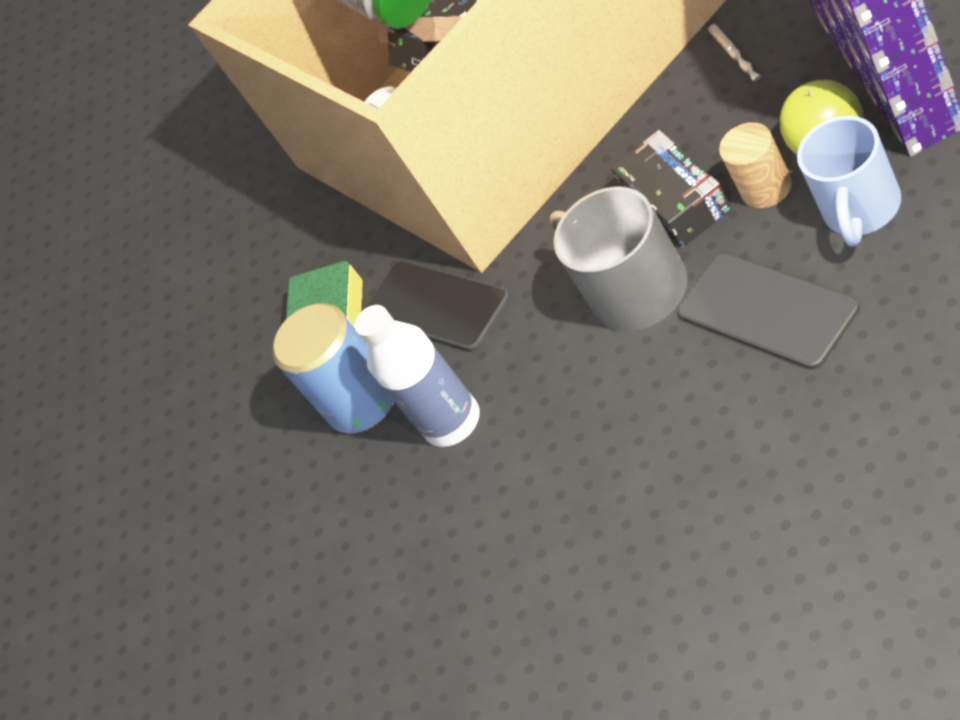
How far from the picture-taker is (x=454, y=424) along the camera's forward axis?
1657 mm

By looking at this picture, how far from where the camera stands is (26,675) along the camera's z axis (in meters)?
1.73

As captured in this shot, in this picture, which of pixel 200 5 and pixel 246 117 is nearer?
pixel 246 117

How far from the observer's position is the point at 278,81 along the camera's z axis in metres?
1.75

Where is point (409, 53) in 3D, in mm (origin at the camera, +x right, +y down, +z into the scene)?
(-67, -293, 1809)

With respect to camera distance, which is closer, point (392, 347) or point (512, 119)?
point (392, 347)

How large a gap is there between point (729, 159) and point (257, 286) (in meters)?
0.52

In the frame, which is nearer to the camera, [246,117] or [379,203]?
[379,203]

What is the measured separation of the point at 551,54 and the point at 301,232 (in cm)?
34.7

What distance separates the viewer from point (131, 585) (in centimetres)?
174.1

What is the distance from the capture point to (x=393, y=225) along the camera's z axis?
1866 mm

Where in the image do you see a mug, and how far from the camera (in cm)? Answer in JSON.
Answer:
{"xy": [608, 240], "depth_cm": 169.2}

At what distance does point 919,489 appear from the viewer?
1.45 m

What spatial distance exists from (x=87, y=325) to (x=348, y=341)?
17.02 inches

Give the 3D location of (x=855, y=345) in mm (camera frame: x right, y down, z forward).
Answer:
(309, -12, 1553)

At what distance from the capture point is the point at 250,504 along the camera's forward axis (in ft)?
5.70

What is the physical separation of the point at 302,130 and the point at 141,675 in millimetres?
541

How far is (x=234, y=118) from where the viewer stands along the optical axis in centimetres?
206.9

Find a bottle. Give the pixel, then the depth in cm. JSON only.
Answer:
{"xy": [417, 378], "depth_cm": 160.3}
